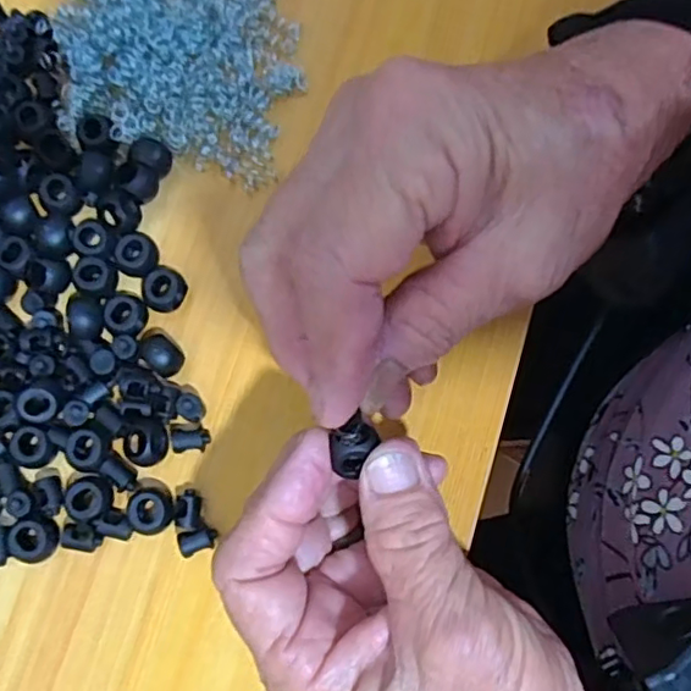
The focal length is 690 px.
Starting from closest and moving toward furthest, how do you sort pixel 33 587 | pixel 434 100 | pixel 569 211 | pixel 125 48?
pixel 434 100
pixel 569 211
pixel 33 587
pixel 125 48

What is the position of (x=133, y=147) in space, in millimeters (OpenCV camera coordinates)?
(-87, -81, 284)

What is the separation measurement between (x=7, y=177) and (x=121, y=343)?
3.22 inches

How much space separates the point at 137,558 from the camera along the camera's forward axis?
25.7 cm

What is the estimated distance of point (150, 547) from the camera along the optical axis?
0.843ft

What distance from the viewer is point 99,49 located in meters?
0.29

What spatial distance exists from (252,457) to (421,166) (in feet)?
0.48

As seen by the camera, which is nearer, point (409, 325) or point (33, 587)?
point (409, 325)

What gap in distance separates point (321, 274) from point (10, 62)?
0.21 meters

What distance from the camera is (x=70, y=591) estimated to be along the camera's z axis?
256 mm

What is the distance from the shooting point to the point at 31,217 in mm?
279

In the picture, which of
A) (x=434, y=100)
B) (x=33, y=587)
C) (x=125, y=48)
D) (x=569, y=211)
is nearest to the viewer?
(x=434, y=100)

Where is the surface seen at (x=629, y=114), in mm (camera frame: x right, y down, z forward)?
(75, -61, 188)

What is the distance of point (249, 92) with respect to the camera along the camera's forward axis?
299mm

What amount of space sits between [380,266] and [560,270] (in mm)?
53

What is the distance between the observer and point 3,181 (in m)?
0.27

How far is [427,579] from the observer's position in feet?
0.62

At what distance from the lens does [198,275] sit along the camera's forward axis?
0.29 m

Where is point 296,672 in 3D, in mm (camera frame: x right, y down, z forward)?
(-14, 94, 193)

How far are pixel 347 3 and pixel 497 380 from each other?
18.6cm

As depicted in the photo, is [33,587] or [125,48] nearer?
[33,587]

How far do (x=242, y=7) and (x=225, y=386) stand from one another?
16.8cm
